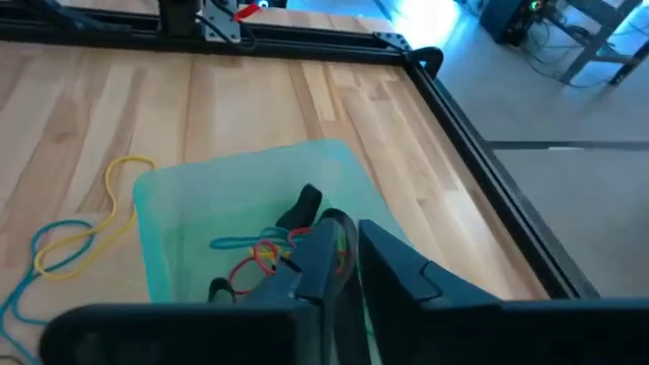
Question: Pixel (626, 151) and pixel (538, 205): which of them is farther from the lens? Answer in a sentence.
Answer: Given pixel (626, 151) and pixel (538, 205), the farther one from the lens is pixel (626, 151).

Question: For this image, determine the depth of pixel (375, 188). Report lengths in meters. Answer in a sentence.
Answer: The depth of pixel (375, 188) is 0.38 m.

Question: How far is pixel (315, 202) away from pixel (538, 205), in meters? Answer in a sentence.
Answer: In the real scene, pixel (315, 202) and pixel (538, 205) are separated by 1.79 m, point to point.

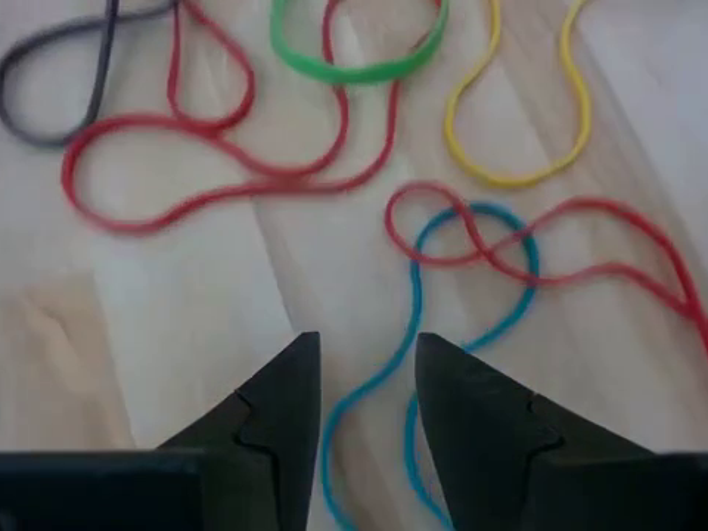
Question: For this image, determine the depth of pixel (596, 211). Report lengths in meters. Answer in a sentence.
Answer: The depth of pixel (596, 211) is 0.15 m.

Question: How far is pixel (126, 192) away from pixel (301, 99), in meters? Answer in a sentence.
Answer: In the real scene, pixel (126, 192) and pixel (301, 99) are separated by 0.06 m, point to point.

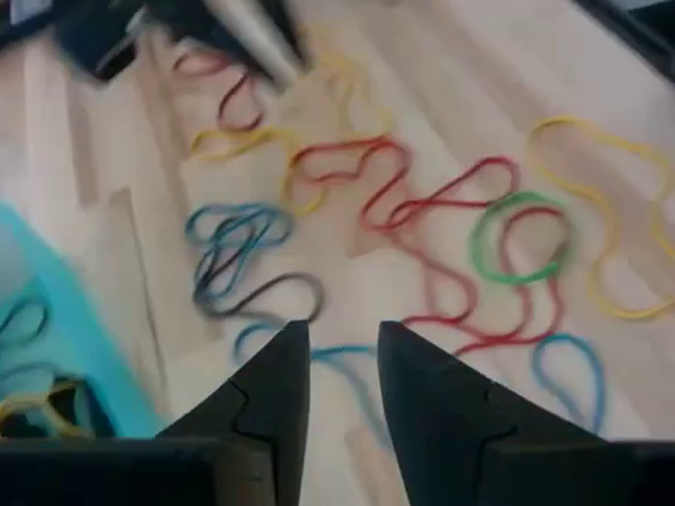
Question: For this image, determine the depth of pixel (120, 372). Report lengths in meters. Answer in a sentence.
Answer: The depth of pixel (120, 372) is 0.29 m.

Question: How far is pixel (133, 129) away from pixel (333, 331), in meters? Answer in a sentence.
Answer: In the real scene, pixel (133, 129) and pixel (333, 331) are separated by 0.26 m, point to point.

